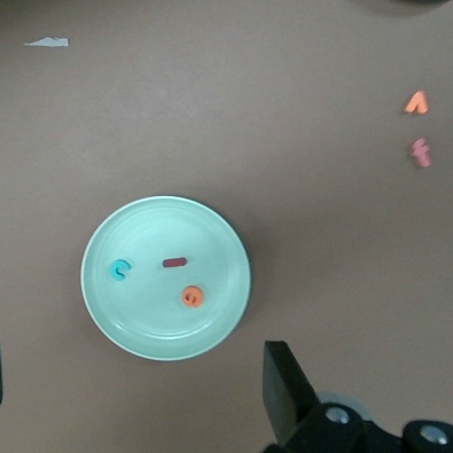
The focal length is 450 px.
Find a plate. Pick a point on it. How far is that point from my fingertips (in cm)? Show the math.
Where the fingertips would meet: pixel (133, 350), depth ≈ 16.4 cm
Plate: pixel (166, 314), depth ≈ 53.9 cm
Ahead = object depth - fingertip depth = 53.9 - 16.4 = 37.5 cm
Right of the fingertips ≈ 1.6 cm
Down from the fingertips ≈ 9.8 cm
Total distance = sqrt(ahead^2 + right^2 + down^2) = sqrt(37.5^2 + 1.6^2 + 9.8^2) = 38.8 cm
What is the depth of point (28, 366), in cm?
55.7
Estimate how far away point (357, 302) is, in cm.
53.5
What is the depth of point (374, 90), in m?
0.517
